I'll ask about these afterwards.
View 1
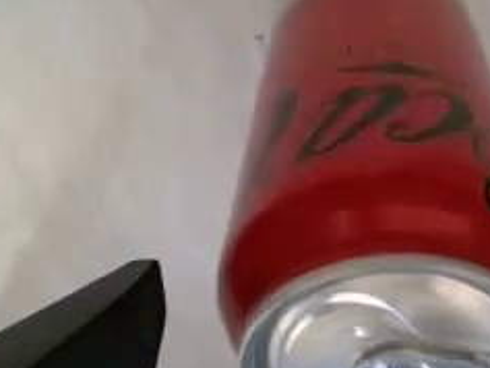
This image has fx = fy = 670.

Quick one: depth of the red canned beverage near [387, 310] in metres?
0.105
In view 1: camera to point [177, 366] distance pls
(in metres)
0.308
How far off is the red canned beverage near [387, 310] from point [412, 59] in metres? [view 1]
0.057
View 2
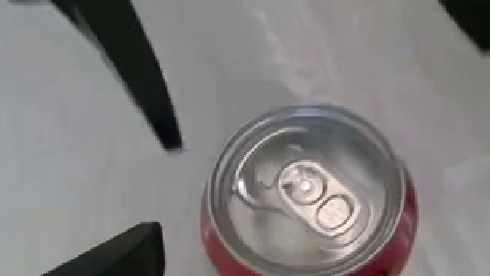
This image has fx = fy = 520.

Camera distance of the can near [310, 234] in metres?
0.134
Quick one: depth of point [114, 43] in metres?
0.111
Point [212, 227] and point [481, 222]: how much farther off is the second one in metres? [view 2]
0.105
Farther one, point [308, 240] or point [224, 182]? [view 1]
point [224, 182]
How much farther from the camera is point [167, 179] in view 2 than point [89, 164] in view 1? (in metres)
0.043
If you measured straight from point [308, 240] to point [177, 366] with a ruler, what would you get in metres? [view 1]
0.220
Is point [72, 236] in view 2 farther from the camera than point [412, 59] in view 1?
Yep
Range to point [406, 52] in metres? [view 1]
0.139
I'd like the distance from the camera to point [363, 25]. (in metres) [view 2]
0.323
